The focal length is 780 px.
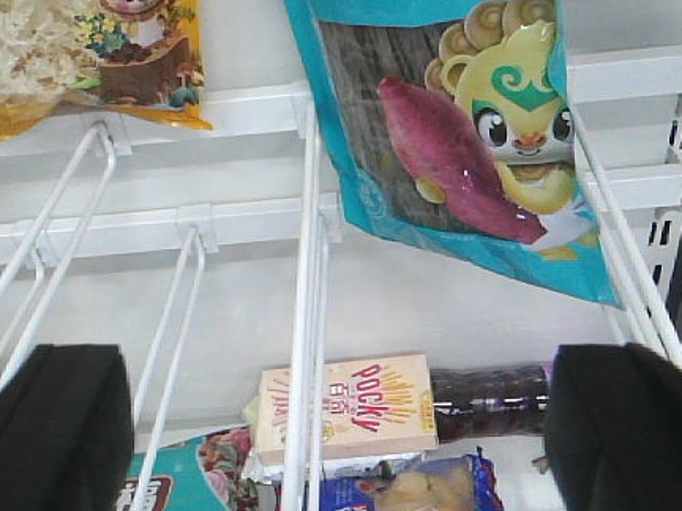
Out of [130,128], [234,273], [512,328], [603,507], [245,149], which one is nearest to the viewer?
[603,507]

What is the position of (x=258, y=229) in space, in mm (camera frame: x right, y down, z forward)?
(-63, -19, 589)

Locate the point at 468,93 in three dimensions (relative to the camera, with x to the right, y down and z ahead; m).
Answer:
(0.064, -0.082, 0.393)

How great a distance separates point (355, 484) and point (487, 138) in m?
0.37

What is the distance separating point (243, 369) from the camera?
2.413 ft

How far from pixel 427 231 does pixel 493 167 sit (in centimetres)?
7.9

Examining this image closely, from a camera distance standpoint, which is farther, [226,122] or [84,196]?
[84,196]

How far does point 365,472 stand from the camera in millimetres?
682

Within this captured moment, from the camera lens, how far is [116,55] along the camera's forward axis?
44.3cm

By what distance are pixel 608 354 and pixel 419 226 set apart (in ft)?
1.23

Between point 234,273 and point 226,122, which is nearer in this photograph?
point 226,122

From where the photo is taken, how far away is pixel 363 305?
0.68 meters

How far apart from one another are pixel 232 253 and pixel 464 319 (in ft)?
0.70

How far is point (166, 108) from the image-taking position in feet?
1.60

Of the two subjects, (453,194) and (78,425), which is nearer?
(78,425)

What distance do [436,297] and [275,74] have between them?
258 millimetres

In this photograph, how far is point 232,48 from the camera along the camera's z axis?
0.51 m

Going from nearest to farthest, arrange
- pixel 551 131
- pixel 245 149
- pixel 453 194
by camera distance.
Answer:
1. pixel 551 131
2. pixel 453 194
3. pixel 245 149

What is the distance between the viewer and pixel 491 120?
0.39 metres

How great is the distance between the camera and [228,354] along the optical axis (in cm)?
72.0

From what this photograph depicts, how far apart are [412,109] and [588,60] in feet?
0.52

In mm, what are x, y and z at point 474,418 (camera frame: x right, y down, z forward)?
(119, 146, 714)

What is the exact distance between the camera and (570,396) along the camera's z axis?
104 millimetres
